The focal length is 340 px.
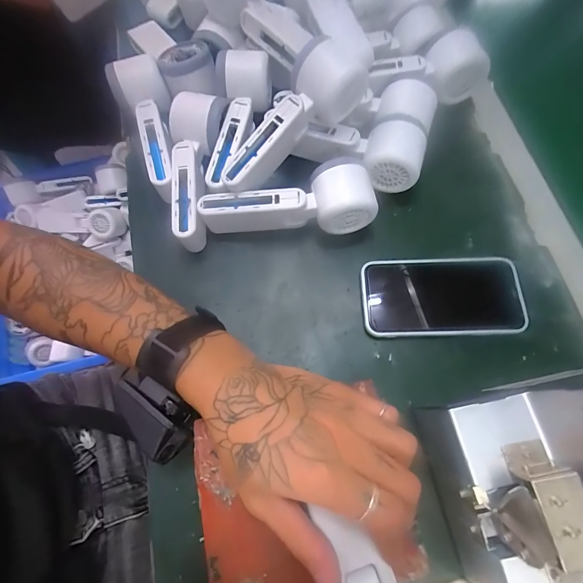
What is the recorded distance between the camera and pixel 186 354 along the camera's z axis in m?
0.23

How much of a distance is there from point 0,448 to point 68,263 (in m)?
0.22

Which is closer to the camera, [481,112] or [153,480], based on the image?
[153,480]

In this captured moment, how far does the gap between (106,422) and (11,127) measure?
2.118 ft

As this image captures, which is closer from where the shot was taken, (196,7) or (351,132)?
(351,132)

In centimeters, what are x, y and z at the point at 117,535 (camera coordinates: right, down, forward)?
(-17.9, 25.1, 35.2)

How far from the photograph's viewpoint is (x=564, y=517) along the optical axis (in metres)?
0.18

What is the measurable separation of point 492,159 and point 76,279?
0.42m

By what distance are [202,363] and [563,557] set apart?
0.743 ft

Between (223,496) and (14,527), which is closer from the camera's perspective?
(223,496)

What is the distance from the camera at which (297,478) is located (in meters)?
0.19

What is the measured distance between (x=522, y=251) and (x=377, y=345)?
0.572 ft

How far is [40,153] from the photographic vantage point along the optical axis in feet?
2.42

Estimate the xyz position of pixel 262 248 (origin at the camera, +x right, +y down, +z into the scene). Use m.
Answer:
(-0.030, -0.044, 0.349)

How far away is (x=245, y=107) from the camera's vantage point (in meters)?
0.34

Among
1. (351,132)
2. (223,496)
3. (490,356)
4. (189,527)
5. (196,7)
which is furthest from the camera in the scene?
(196,7)

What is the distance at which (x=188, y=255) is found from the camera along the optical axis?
13.78 inches

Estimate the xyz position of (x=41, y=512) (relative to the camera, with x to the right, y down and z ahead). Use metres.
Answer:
(-0.240, 0.212, 0.329)

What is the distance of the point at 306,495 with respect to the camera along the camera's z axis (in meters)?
0.19

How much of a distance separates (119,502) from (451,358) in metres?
0.36

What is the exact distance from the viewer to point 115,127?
590 mm

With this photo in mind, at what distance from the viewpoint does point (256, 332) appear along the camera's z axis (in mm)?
322

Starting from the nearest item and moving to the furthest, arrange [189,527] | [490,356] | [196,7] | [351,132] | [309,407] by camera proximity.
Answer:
1. [309,407]
2. [189,527]
3. [490,356]
4. [351,132]
5. [196,7]
